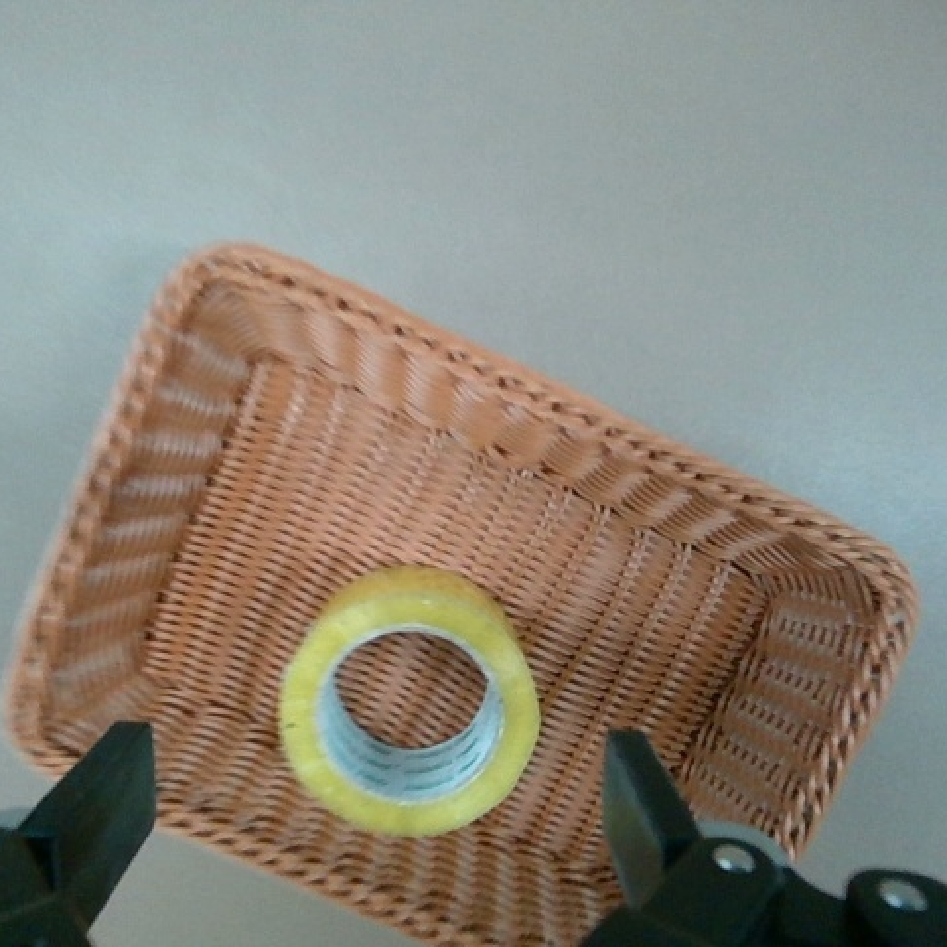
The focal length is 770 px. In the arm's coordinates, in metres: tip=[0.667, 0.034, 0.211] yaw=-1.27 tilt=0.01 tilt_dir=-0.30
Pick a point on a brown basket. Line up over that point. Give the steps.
Brown basket: at (300, 438)
Where the gripper would land: (404, 592)
Error right in the picture ≈ -0.051 m
Error up in the picture ≈ 0.066 m
Picture right, in the arm's axes = (cos(yaw), sin(yaw)) = (cos(-1.27), sin(-1.27)) = (0.296, -0.955)
Picture up, in the arm's axes = (-sin(yaw), cos(yaw)) = (0.955, 0.296)
Move = error right × picture right + error up × picture up = -0.051 × (0.296, -0.955) + 0.066 × (0.955, 0.296) = (0.048, 0.068) m
New position = tip + move = (0.667, 0.034) + (0.048, 0.068) = (0.715, 0.102) m
Length of the move = √(0.048² + 0.068²) = 0.083 m
Already lined up (within 0.02 m)? 0.083 ≥ 0.02, so no
